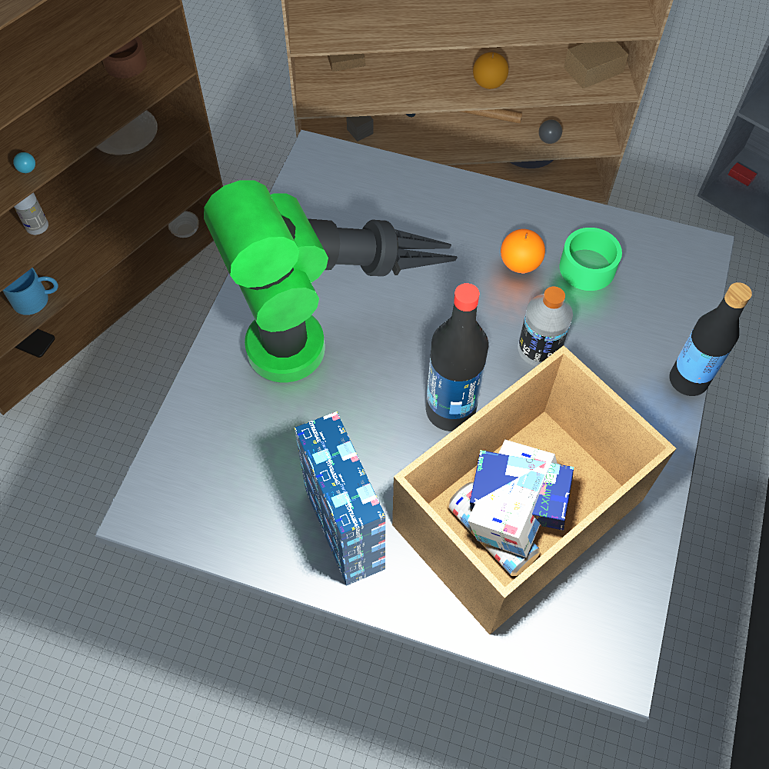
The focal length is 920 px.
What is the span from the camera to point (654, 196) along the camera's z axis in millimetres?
2614

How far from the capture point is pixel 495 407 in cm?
119.8

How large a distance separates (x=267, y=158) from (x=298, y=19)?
764 mm

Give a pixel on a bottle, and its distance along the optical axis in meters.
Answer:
[544, 326], 1.330 meters

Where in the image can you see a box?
[512,505]

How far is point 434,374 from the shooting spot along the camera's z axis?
1.252m

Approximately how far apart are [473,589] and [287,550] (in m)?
0.275

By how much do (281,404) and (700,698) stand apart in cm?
117.5

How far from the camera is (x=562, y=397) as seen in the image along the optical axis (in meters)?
1.306

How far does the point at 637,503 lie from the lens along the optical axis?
4.256 ft

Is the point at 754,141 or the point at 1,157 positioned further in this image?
the point at 754,141

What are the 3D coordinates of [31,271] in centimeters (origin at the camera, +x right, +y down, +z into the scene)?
(-83.4, -26.6, 216.8)

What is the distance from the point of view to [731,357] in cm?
235.1

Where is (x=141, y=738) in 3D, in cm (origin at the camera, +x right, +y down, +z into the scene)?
(-50.2, 73.1, 189.5)

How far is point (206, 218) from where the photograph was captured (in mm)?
1171

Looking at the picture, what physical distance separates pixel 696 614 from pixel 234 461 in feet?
3.950

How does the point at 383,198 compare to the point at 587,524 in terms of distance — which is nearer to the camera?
the point at 587,524

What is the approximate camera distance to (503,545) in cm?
119.2

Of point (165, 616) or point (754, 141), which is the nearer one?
point (165, 616)
